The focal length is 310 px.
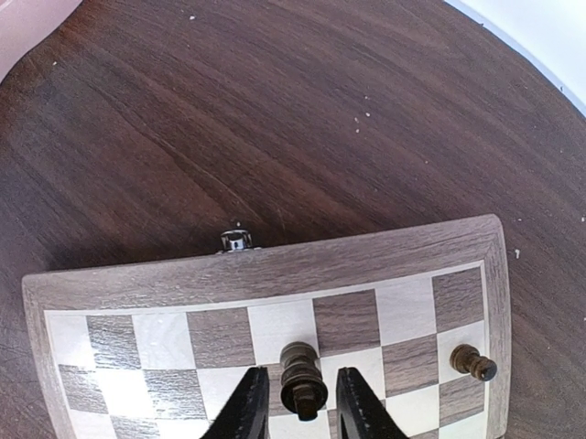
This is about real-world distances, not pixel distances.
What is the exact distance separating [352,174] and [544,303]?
0.171 m

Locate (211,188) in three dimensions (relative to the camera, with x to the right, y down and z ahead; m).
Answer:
(-0.048, -0.016, 0.171)

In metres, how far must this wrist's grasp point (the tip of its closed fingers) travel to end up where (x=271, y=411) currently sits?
0.062

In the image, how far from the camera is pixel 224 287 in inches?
5.55

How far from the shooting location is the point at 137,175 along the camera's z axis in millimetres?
170

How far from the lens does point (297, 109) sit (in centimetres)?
17.8

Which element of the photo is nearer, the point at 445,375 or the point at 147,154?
the point at 445,375

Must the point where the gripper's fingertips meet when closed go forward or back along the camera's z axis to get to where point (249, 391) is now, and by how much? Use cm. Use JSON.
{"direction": "back", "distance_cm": 1.7}

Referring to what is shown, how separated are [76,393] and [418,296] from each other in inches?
7.91

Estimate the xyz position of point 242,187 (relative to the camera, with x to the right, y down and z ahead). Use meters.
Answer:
(-0.031, -0.016, 0.171)

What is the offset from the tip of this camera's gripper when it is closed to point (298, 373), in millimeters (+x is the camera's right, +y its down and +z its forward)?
(-1, -1, 5)

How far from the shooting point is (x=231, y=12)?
0.185 metres

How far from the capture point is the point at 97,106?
0.174m

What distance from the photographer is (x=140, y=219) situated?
16.7 centimetres

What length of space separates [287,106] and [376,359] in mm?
149

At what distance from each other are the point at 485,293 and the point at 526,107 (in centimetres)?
15.4

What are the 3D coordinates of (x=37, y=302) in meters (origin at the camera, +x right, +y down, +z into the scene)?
(-0.155, 0.051, 0.135)

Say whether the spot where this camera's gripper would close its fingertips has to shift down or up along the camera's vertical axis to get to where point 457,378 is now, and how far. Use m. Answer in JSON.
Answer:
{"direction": "down", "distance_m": 0.034}

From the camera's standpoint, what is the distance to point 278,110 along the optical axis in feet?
0.582

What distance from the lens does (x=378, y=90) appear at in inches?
7.14

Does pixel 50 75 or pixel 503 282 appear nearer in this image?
pixel 503 282

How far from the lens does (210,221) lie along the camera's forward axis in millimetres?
169

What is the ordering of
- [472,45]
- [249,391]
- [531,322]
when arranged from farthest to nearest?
1. [472,45]
2. [531,322]
3. [249,391]

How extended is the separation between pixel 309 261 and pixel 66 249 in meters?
0.157

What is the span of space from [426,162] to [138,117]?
18.3cm

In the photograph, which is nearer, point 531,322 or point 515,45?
point 531,322

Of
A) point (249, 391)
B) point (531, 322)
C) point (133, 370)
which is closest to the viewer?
point (249, 391)
